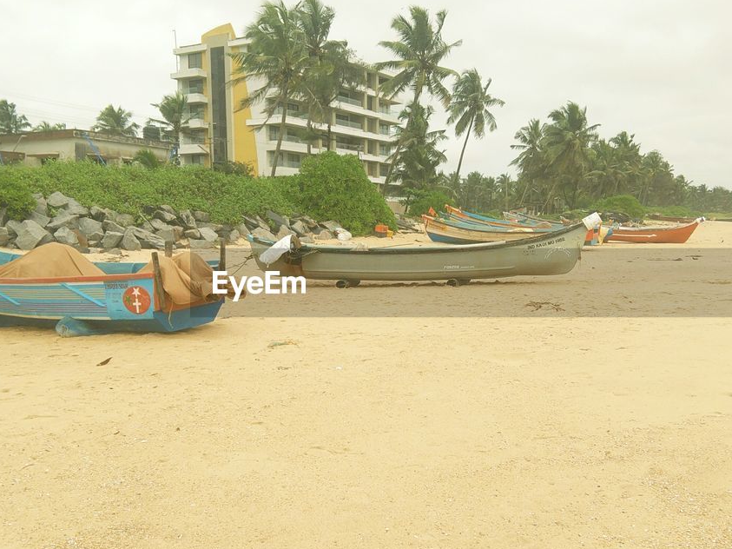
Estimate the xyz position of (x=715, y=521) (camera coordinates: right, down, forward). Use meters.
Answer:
(1.77, 1.25, 3.14)

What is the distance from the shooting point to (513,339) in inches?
304

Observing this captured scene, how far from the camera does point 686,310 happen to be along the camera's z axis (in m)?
9.74

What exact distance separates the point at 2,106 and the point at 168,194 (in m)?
43.6

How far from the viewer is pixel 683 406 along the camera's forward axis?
4.96 m

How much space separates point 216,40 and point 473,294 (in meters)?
45.0

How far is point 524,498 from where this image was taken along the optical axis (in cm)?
346

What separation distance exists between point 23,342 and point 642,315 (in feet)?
28.3

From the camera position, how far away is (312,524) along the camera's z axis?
3.18 meters

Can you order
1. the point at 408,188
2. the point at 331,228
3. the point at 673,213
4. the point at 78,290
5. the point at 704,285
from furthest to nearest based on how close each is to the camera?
1. the point at 673,213
2. the point at 408,188
3. the point at 331,228
4. the point at 704,285
5. the point at 78,290

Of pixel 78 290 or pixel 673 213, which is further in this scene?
pixel 673 213

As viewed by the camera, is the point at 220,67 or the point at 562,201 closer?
the point at 220,67

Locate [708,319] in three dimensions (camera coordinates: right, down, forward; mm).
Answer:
(4863, 636, 8833)

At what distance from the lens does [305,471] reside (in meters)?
3.84

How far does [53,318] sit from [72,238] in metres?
10.7

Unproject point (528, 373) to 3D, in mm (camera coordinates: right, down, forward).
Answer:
(1596, 970, 6080)

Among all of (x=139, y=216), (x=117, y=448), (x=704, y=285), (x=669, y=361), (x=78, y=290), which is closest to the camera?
(x=117, y=448)

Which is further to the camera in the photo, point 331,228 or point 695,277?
point 331,228

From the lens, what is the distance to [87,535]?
10.00 feet

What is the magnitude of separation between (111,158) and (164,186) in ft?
49.9

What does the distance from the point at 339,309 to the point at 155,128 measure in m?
51.4

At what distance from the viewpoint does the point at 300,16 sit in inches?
1346

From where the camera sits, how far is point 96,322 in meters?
8.06
